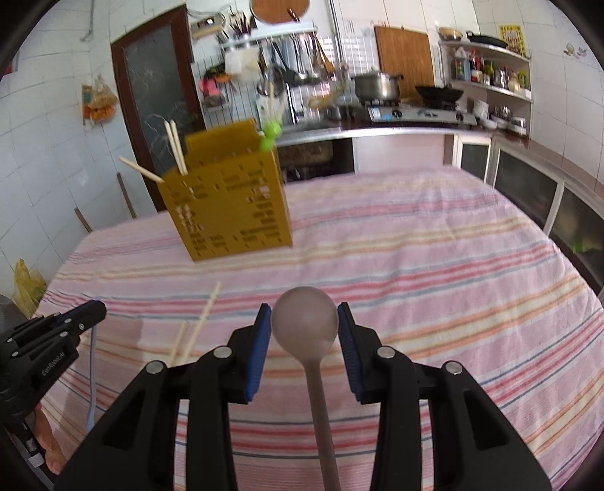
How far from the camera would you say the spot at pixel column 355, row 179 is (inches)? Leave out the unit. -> 16.8
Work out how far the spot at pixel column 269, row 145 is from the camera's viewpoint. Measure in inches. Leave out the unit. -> 9.3
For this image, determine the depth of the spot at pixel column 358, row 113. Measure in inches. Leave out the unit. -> 43.1
